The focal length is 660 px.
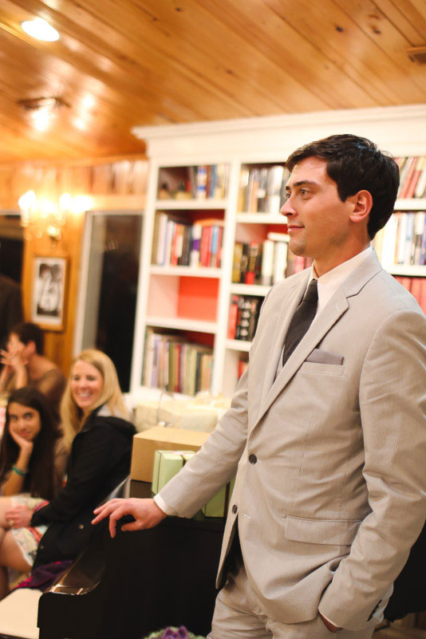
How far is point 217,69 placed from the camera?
3.25 m

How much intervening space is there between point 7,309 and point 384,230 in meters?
3.19

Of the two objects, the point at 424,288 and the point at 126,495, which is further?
the point at 424,288

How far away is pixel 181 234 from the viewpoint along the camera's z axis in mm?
4426

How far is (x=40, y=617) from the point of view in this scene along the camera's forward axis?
1.83 metres

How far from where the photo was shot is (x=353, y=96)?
11.1 feet

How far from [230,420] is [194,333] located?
3.16m

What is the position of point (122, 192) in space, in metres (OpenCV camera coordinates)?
(-0.75, -1.05, 5.56)

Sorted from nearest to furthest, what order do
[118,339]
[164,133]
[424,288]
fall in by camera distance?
[424,288], [164,133], [118,339]

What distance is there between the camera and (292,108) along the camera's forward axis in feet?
12.2

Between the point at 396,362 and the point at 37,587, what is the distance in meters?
1.73

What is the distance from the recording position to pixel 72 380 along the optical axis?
9.94 ft

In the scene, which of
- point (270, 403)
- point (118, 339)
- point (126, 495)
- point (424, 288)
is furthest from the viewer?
point (118, 339)

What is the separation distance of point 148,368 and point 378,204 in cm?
316

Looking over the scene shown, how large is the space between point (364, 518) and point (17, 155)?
5.34 metres

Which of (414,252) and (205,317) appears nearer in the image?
(414,252)

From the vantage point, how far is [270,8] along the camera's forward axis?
2.53m

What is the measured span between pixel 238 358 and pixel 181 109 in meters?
1.55

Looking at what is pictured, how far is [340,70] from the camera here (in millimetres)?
3058

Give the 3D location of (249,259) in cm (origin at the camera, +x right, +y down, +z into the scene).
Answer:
(23, -37, 412)

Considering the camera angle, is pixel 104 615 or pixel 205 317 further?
pixel 205 317

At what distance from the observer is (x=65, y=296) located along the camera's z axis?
5811 millimetres

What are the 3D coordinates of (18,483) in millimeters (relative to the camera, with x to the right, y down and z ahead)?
(-911, 767, 3087)
